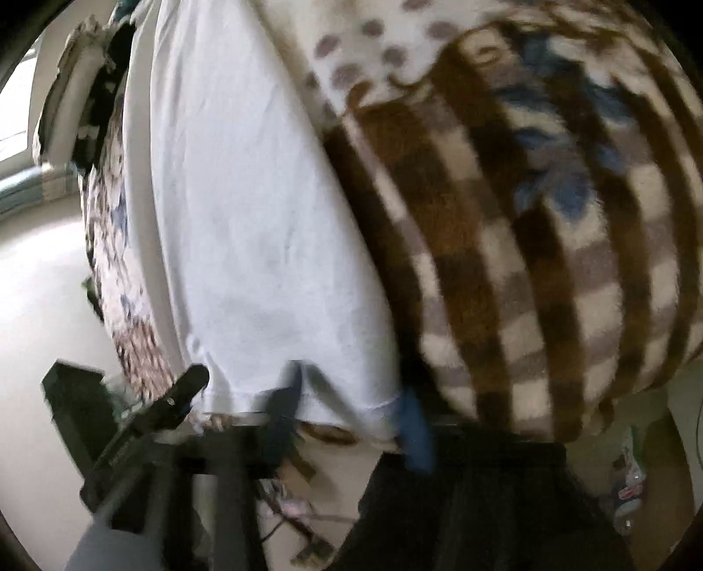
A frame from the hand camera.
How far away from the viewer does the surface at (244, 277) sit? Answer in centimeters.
14.9

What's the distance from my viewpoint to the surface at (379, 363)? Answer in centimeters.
11.1

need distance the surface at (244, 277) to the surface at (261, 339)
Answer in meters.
0.039

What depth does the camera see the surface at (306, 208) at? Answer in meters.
0.105

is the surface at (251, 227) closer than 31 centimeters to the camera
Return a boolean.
True

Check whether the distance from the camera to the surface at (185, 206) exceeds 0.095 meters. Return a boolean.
True

